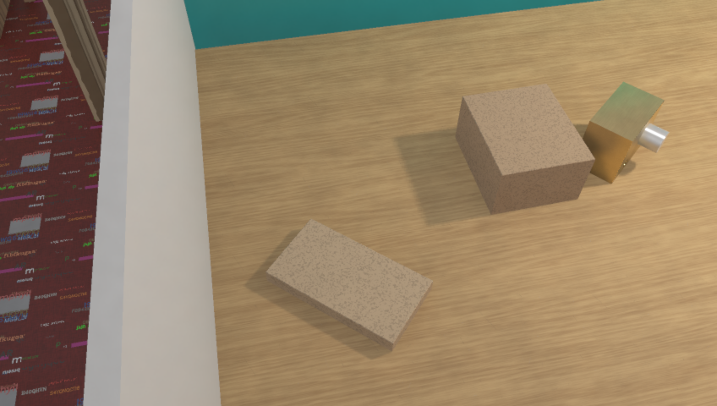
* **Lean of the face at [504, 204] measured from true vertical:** 0 deg
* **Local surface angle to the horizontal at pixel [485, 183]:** 90 deg
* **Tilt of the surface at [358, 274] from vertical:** 90 deg
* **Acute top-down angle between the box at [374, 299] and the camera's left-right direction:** 32 deg
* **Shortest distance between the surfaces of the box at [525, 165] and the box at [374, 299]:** 0.17 metres
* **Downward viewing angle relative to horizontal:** 51 deg
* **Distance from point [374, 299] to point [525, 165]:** 0.29 metres
